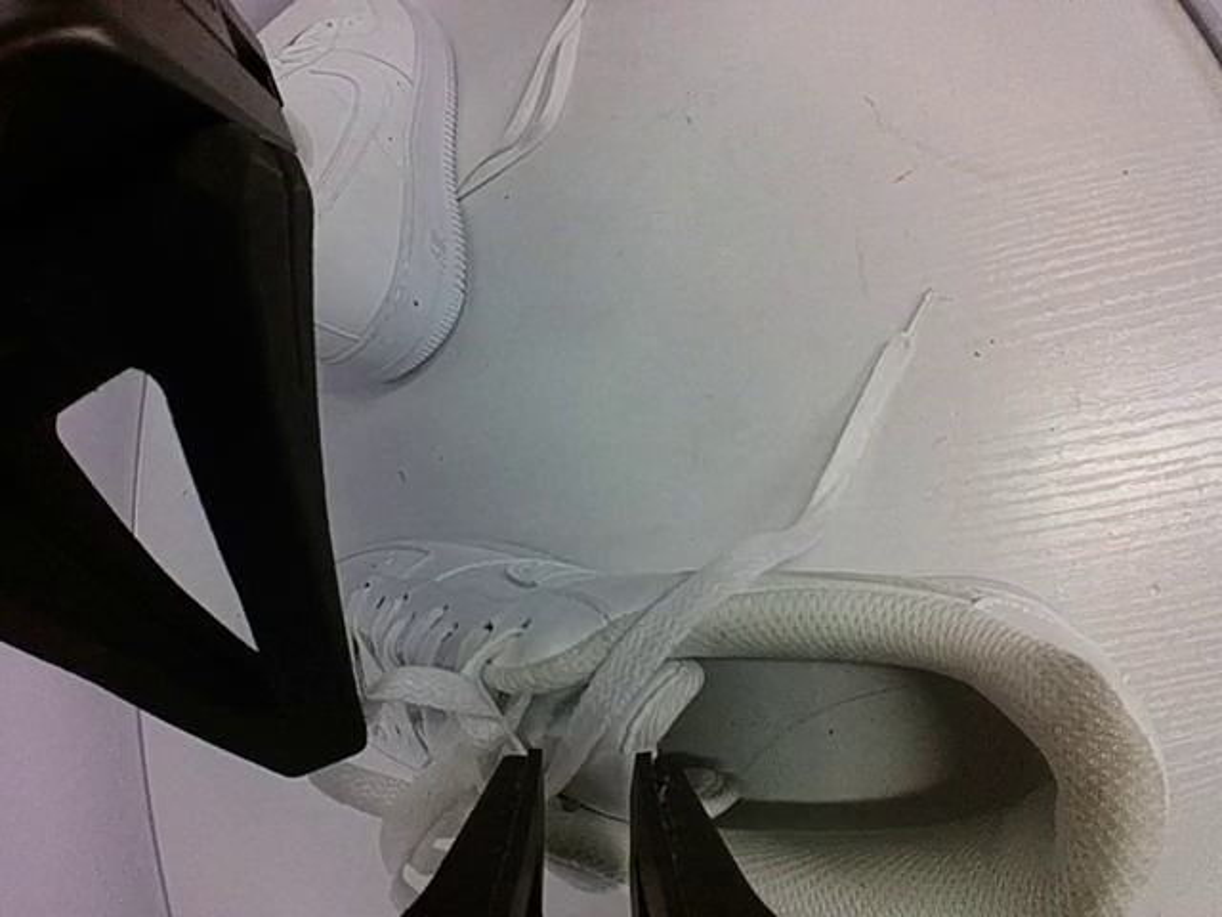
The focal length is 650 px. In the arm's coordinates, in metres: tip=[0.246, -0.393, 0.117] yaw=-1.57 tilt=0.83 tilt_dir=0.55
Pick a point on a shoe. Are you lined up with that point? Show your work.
Shoe: at (363, 67)
Spot straight below the gripper: (597, 775)
Offset right in the image ≈ -0.147 m
Offset up in the image ≈ 0.262 m
Image right, in the arm's axes = (cos(yaw), sin(yaw)) = (cos(-1.57), sin(-1.57)) = (0.001, -1.000)
Image up, in the arm's axes = (-sin(yaw), cos(yaw)) = (1.000, 0.001)
Move = offset right × image right + offset up × image up = -0.147 × (0.001, -1.000) + 0.262 × (1.000, 0.001) = (0.262, 0.147) m
Target = tip + move = (0.246, -0.393) + (0.262, 0.147) = (0.508, -0.246) m
Length of the move = √(0.262² + 0.147²) = 0.300 m
Lined up (within 0.02 m)? 0.300 ≥ 0.02, so no
